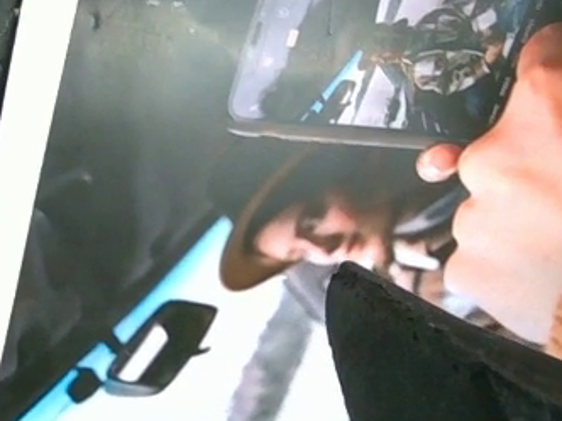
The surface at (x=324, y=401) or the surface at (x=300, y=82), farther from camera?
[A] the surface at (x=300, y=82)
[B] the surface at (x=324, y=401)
[B] the surface at (x=324, y=401)
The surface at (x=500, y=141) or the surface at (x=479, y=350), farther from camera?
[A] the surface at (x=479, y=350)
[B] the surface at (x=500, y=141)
[B] the surface at (x=500, y=141)
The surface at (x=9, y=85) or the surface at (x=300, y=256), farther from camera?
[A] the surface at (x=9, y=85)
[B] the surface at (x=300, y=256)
[B] the surface at (x=300, y=256)
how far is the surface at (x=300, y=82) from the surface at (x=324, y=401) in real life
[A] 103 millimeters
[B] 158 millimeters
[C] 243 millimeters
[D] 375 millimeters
[B] 158 millimeters
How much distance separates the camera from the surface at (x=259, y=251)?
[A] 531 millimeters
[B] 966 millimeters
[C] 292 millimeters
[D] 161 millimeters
[C] 292 millimeters
